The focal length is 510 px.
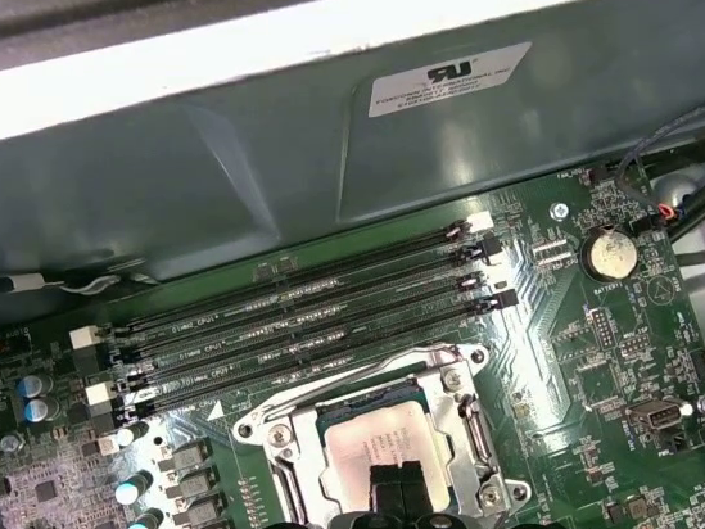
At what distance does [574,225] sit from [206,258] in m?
0.15

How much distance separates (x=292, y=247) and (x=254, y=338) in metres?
0.04

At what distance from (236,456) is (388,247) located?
0.324ft

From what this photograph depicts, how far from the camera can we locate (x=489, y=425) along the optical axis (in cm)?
19.7

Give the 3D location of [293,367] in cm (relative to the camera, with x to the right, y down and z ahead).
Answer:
(-2.2, 3.9, 19.3)

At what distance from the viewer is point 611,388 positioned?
202 mm

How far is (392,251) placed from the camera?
20.1cm

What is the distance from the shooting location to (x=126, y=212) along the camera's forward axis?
123 mm

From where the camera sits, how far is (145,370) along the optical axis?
0.19 metres

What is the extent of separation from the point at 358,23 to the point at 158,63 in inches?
0.85

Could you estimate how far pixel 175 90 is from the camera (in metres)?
0.05

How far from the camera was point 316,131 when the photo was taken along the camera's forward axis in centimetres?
10.4

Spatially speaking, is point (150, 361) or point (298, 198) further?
point (150, 361)

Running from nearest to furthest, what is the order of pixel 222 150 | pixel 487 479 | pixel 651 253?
1. pixel 222 150
2. pixel 487 479
3. pixel 651 253

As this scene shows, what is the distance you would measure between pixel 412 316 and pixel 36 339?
14.3 cm

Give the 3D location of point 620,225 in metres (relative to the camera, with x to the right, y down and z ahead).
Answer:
(0.113, -0.017, 0.212)

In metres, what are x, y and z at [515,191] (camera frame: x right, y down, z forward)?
(0.068, -0.030, 0.211)

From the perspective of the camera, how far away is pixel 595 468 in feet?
0.65

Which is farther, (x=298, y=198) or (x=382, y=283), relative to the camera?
(x=382, y=283)

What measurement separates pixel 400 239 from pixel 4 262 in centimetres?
13.0

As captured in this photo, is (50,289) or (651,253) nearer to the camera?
(50,289)

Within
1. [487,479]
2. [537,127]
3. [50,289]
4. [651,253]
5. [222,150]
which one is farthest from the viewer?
[651,253]

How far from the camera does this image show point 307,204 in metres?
0.16
